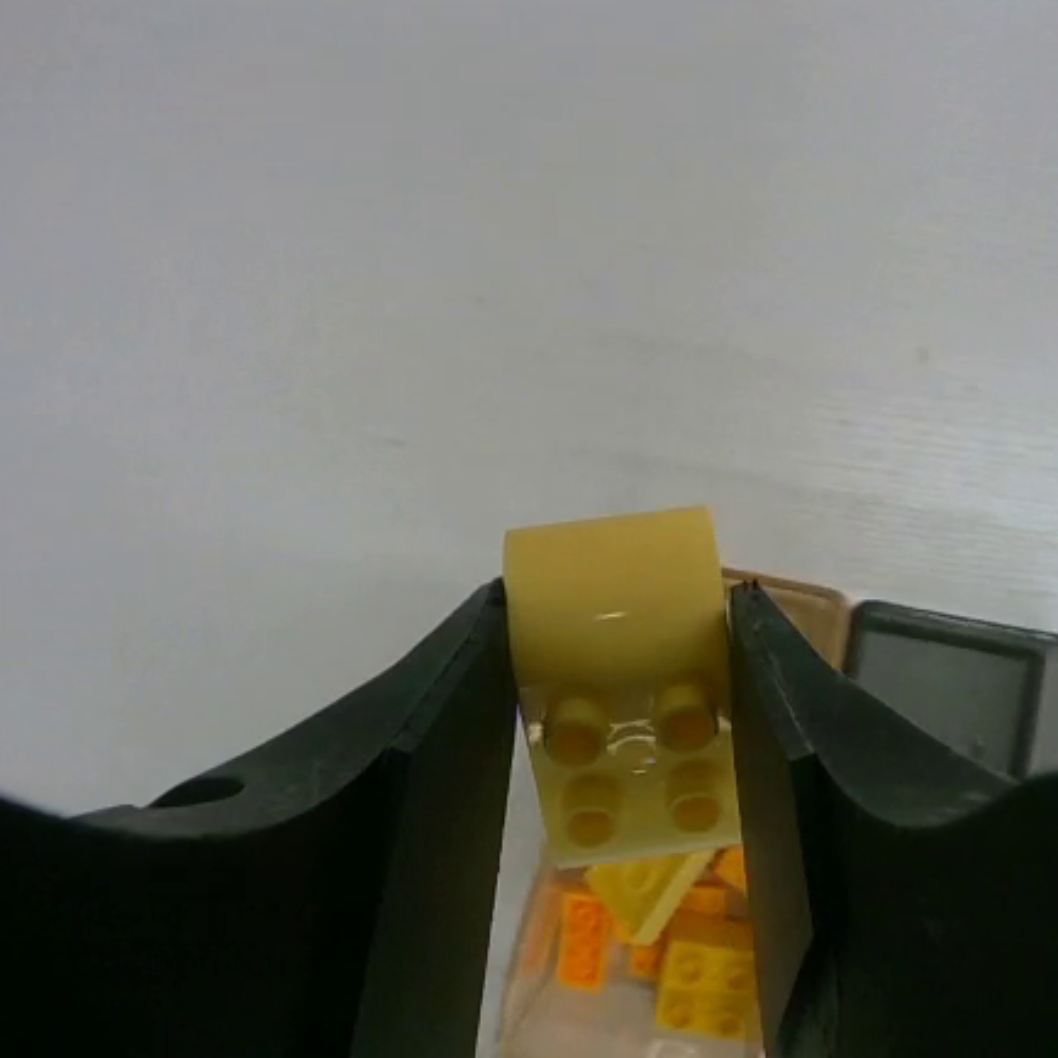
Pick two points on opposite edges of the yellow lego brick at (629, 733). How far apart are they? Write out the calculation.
Physical span ≈ 5.3 cm
Edge pixels: (605, 520), (644, 855)
Apparent span = √((644 − 605)² + (855 − 520)²) = 337 px
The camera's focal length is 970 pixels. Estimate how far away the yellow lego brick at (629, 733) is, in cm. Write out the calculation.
Distance = focal length × physical span / apparent span = 970 × 5.3 / 337 = 15.3 cm
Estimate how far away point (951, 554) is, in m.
0.348
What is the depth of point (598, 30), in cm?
38.8
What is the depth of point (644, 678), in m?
0.139
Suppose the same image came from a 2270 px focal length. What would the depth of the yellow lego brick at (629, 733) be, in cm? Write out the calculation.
Distance = focal length × physical span / apparent span = 2270 × 5.3 / 337 = 35.7 cm
